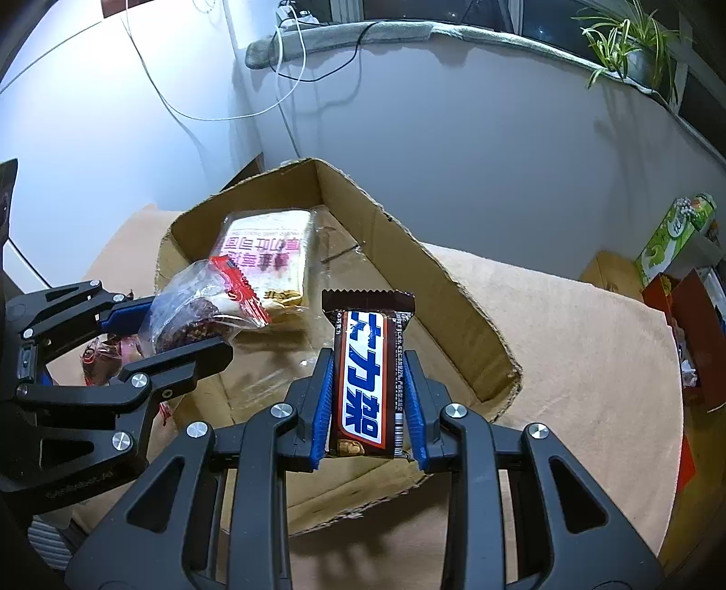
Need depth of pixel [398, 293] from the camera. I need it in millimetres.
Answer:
About 126 mm
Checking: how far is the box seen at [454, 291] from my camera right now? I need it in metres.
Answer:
About 0.153 m
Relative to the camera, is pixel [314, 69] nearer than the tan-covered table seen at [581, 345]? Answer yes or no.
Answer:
No
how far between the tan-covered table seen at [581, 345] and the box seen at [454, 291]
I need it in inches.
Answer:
About 5.6 in
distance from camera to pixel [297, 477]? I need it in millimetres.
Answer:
About 143 mm
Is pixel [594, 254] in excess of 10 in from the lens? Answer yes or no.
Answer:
Yes
